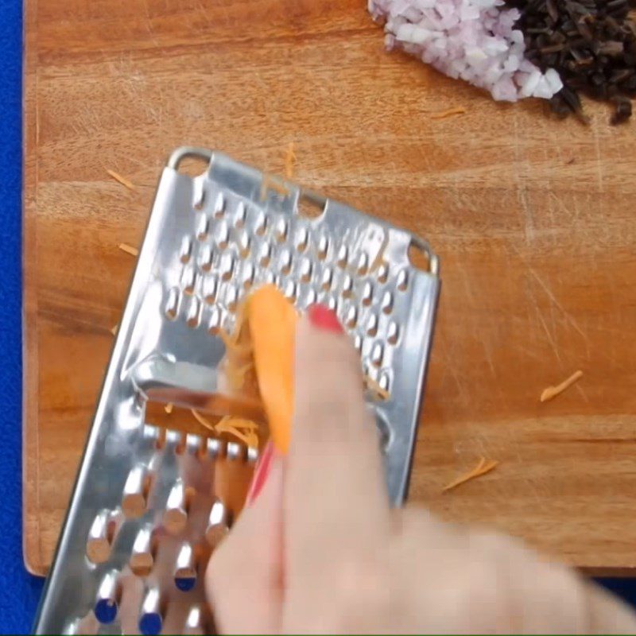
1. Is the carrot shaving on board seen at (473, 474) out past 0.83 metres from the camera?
nope
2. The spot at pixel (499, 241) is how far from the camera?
0.432 metres
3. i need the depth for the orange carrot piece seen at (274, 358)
0.320 metres
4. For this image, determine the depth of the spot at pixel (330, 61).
0.440 metres
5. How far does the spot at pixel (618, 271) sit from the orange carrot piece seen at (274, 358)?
0.160 metres
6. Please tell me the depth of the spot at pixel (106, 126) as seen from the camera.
0.429 metres
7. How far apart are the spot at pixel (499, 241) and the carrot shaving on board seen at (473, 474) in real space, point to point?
0.078 metres
